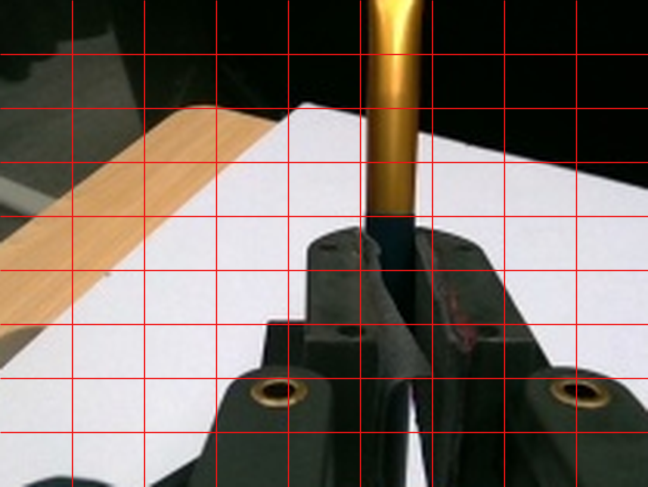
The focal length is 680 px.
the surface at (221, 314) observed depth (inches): 12.6
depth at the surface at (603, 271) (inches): 13.1
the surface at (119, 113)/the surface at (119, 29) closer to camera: surface at (119, 29)
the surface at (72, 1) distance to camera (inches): 86.5
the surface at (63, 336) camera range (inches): 12.4
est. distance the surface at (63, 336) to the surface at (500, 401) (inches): 11.0
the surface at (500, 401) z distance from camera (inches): 3.0
